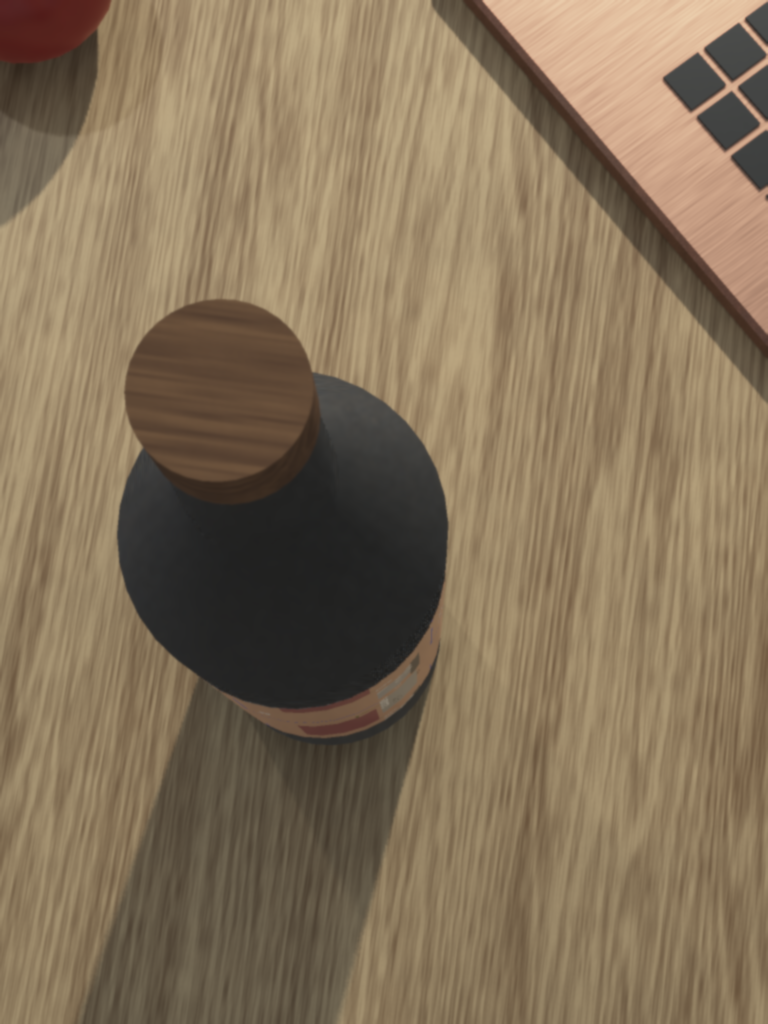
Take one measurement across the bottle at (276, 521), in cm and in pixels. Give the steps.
True size ≈ 7.4 cm
Edge pixels: (119, 514), (447, 530)
Size in pixels = √((447 − 119)² + (530 − 514)²) = 328 px
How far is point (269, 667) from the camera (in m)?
0.346
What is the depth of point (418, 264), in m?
0.572
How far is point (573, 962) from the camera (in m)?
0.522
